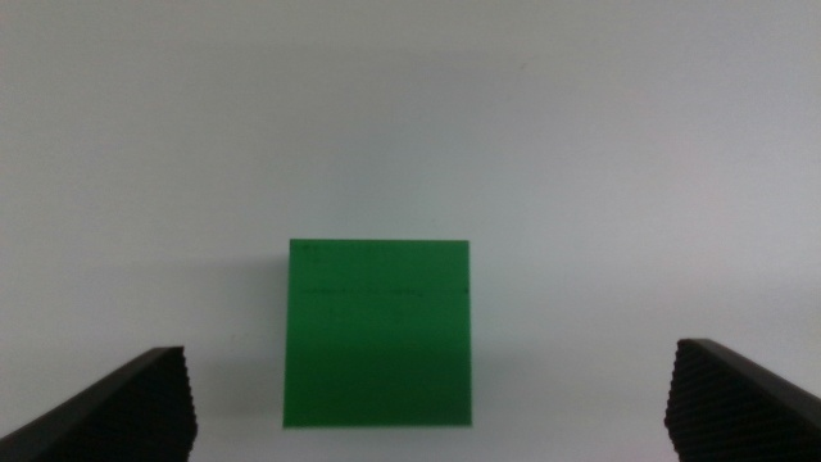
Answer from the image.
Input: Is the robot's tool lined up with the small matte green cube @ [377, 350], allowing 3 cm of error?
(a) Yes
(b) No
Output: (a) Yes
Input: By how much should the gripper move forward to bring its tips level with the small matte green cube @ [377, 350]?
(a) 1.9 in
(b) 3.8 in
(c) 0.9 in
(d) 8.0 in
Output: (c) 0.9 in
